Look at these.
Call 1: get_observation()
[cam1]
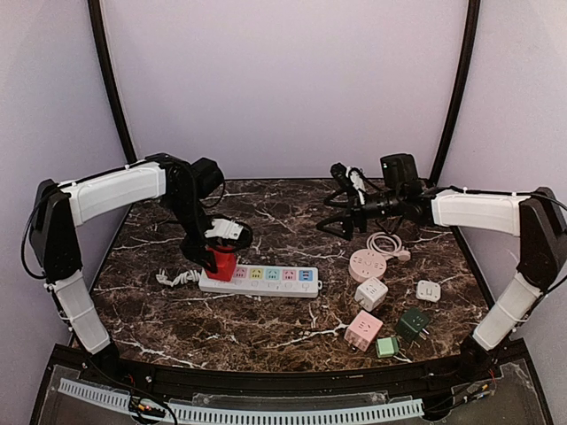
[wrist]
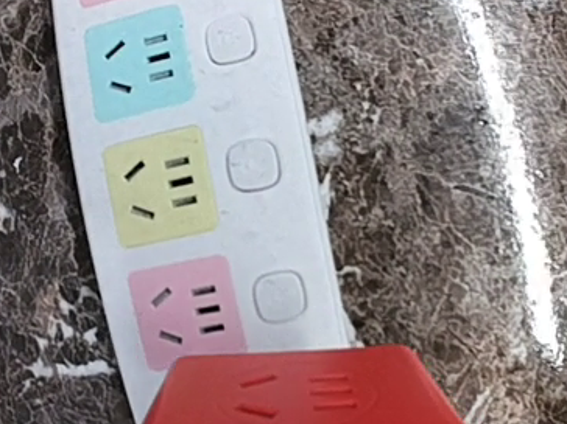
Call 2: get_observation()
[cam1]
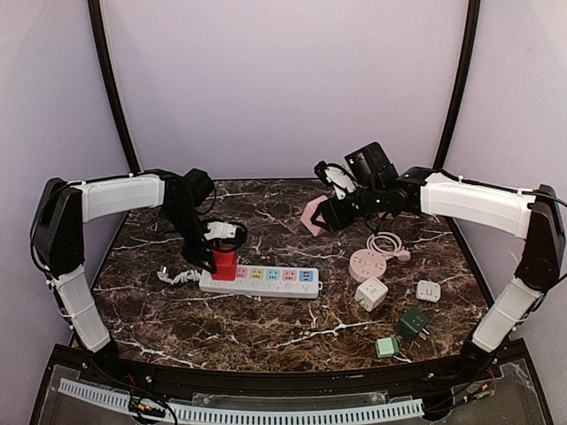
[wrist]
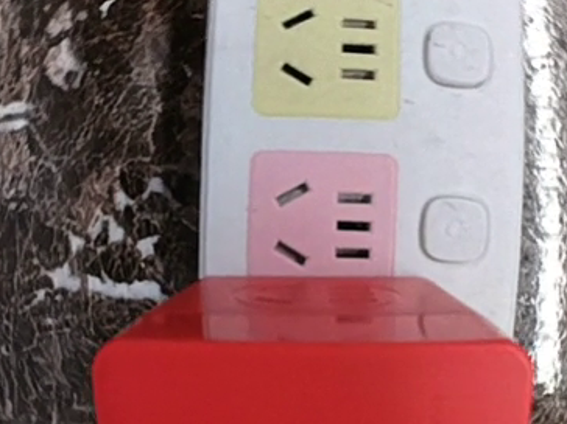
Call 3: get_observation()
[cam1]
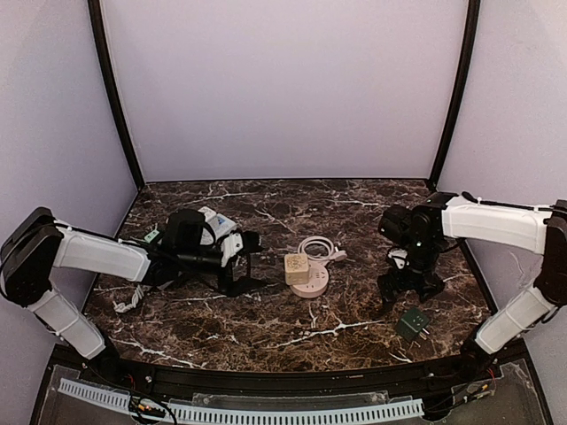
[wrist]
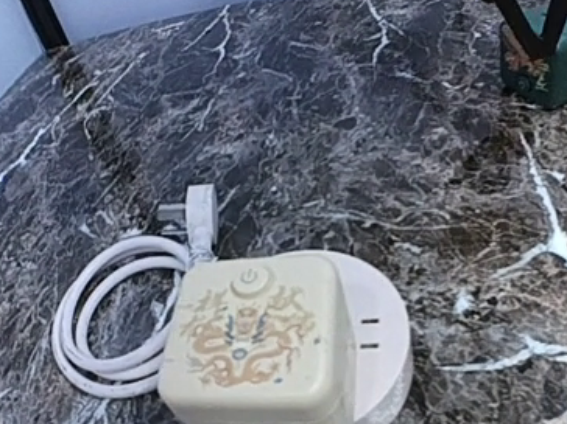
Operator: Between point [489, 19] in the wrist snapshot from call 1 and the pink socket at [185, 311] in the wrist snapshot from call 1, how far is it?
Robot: Around 15.8 cm.
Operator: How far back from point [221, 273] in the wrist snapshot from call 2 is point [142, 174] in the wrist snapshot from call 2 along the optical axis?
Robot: Around 3.0 cm.
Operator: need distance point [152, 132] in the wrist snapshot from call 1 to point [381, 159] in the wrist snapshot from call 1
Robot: Around 8.3 cm.
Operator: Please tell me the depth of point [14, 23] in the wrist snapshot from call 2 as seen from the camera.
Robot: Around 15.5 cm.
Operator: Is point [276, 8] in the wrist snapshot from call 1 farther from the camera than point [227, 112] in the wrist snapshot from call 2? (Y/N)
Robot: Y.
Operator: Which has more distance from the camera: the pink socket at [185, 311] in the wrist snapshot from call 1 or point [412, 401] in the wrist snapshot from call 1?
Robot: The pink socket at [185, 311] in the wrist snapshot from call 1.
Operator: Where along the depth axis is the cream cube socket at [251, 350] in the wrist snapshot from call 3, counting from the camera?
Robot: Around 15.9 cm.
